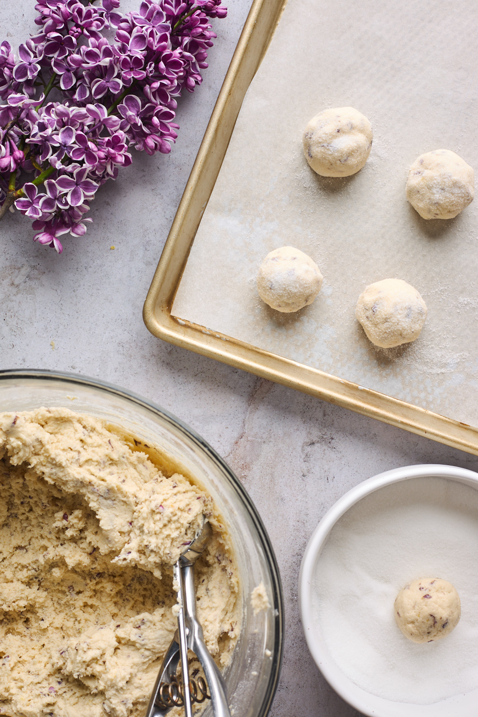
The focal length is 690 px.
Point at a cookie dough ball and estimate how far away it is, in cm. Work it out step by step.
Pixel: (337, 142)
Edge pixels: (314, 170), (361, 113)
Apparent span = √((361 − 314)² + (170 − 113)²) = 74 px
Real span ≈ 4.0 cm
Distance from the camera = focal length × real span / apparent span = 690 × 4.0 / 74 = 37.3 cm
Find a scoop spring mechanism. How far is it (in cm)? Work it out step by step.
Pixel: (177, 692)
Edge pixels: (156, 697), (206, 688)
Apparent span = √((206 − 156)² + (697 − 688)²) = 51 px
Real span ≈ 2.3 cm
Distance from the camera = focal length × real span / apparent span = 690 × 2.3 / 51 = 31.1 cm
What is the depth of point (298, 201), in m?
0.38
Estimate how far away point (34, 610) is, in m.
0.35
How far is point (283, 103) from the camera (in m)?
0.38
